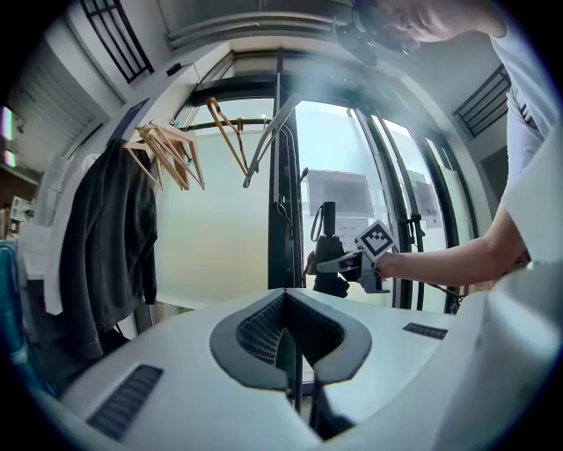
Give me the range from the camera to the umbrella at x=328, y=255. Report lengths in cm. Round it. around 32 cm
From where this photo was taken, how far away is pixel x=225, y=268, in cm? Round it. around 65 cm
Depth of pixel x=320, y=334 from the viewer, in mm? around 65 mm
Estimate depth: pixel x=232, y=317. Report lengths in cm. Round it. around 6 cm
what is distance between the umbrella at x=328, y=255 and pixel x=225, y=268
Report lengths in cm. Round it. around 55 cm
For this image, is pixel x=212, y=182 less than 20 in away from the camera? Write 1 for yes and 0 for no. 0
